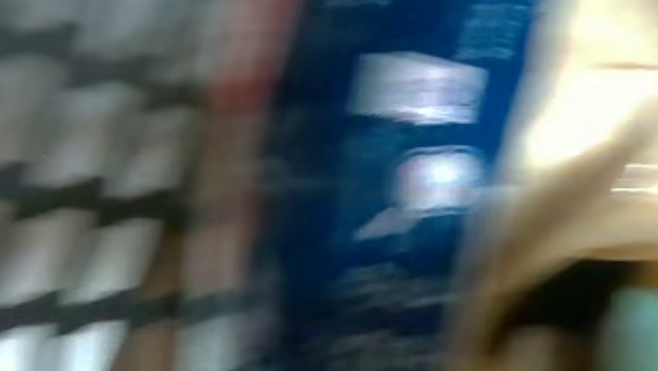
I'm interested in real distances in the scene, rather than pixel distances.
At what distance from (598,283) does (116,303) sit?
0.145 metres

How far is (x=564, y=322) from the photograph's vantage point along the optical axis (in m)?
0.195

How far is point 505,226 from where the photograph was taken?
0.556ft

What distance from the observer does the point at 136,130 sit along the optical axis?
184mm

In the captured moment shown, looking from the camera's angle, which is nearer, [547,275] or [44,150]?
[44,150]

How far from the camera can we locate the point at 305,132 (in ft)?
0.539

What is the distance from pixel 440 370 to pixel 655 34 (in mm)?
106

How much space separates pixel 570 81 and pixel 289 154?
78 millimetres

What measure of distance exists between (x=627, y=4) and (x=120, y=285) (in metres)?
0.165

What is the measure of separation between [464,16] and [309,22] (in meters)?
0.039

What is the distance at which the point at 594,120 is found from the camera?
0.533 feet

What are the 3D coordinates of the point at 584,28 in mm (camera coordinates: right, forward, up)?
(70, 167, 43)

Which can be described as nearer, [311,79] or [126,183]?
[311,79]

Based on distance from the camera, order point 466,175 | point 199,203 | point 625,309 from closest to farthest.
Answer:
point 466,175 → point 625,309 → point 199,203

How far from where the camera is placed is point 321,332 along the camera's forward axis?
0.165 m

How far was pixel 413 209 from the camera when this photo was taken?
160mm

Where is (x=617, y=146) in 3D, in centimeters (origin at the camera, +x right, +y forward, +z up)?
(7.6, 16.0, 1.0)

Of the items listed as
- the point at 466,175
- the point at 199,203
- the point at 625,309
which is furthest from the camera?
the point at 199,203

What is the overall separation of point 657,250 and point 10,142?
0.161m

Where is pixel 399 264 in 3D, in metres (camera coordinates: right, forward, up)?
(0.018, 0.162, -0.020)

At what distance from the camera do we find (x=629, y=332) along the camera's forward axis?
177mm

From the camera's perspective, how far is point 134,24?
17.2cm
